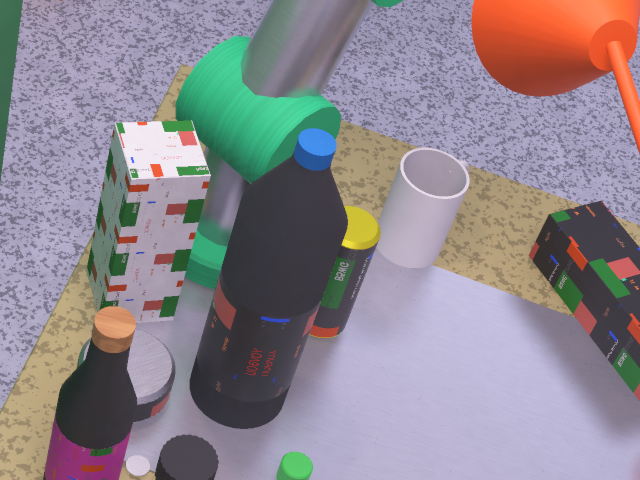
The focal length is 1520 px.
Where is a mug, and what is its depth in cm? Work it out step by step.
Pixel: (419, 212)
Edges: (396, 263), (443, 152)
Apparent span = sqrt((443 - 396)**2 + (263 - 152)**2) = 121 px
Actual span ~ 12.1 cm
Depth = focal length * actual span / apparent span = 1520 * 12.1 / 121 = 152.0 cm
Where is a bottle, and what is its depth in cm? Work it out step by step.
Pixel: (96, 406)
Edges: (60, 389), (136, 404)
Apparent span = sqrt((136 - 60)**2 + (404 - 389)**2) = 77 px
Actual span ~ 5.8 cm
Depth = focal length * actual span / apparent span = 1520 * 5.8 / 77 = 114.5 cm
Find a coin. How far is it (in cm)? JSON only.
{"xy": [137, 466], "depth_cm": 128.7}
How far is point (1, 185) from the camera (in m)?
2.60
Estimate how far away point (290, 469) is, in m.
1.30
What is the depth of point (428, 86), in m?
3.06
